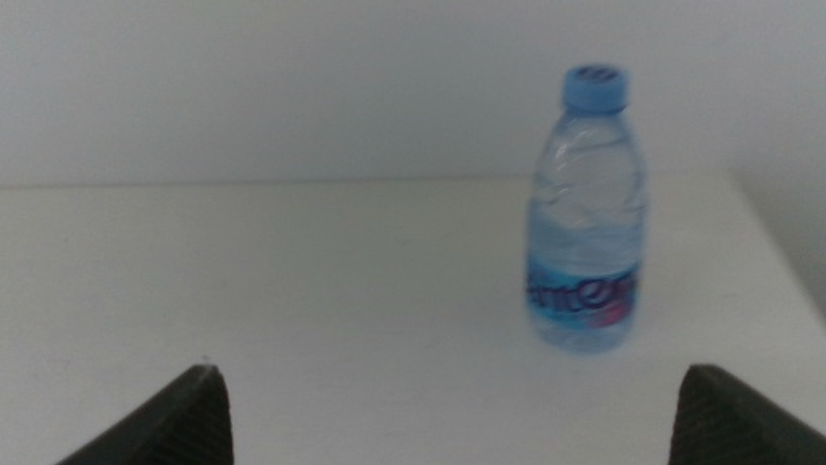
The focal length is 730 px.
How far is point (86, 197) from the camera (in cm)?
59.2
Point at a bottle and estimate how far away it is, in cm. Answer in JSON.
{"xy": [586, 207], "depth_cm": 36.9}
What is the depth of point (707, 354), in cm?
41.9
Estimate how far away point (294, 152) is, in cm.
60.9
